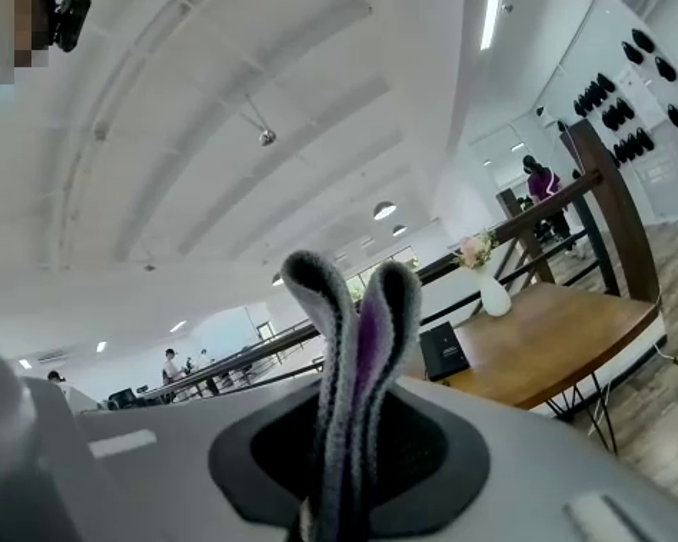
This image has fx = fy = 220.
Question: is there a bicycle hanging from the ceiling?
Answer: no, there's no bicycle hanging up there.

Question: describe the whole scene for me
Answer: it's a tilted wide-angle view of a bright indoor space with a high white ceiling and hanging lamps. a folded piece of fabric stands up in front, with a wooden table and a dark railing behind it. a few people are in the background, and rows of dark items hang on a white wall to the right.

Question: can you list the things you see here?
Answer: there's a folded grey and purple fabric piece, a wooden table, a white vase of flowers, a black box-like item, a railing, ceiling lights and a few people.

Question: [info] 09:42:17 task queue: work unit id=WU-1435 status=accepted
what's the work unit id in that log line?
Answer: it's WU-1435

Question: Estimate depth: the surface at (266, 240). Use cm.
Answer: Approximately 643 centimeters.

